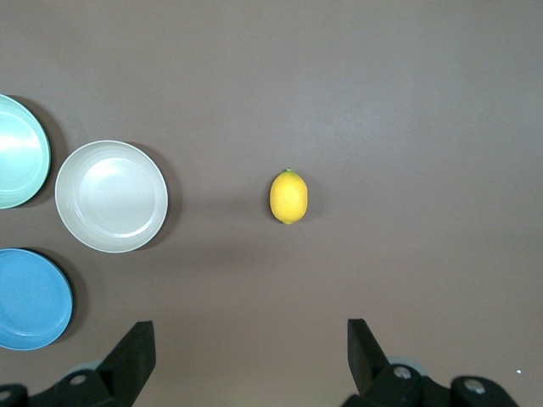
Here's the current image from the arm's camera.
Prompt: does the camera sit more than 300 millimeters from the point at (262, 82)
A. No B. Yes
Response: B.

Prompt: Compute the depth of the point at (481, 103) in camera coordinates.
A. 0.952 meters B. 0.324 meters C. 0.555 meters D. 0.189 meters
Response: C.

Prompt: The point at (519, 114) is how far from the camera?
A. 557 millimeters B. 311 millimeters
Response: A.

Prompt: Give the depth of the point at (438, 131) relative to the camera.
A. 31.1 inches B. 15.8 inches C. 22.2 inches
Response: C.

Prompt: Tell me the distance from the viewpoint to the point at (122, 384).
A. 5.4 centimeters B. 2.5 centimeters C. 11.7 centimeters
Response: C.

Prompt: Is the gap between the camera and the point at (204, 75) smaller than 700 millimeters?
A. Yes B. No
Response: A.

